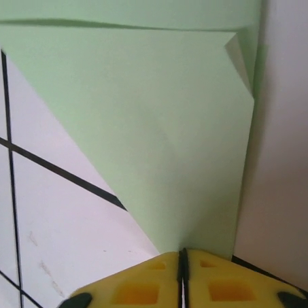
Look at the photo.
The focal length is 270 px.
what's the forward distance to the paper at pixel <165, 136> from the fingertips along the gripper's axis -> 0.9 cm
How far do you have to raise or lower the gripper, in its own frame, to point straight at the paper at pixel <165, 136>? -> 4.4 cm up
Give the lateral move that would center the gripper on the paper at pixel <165, 136>. -> 0.6 cm left
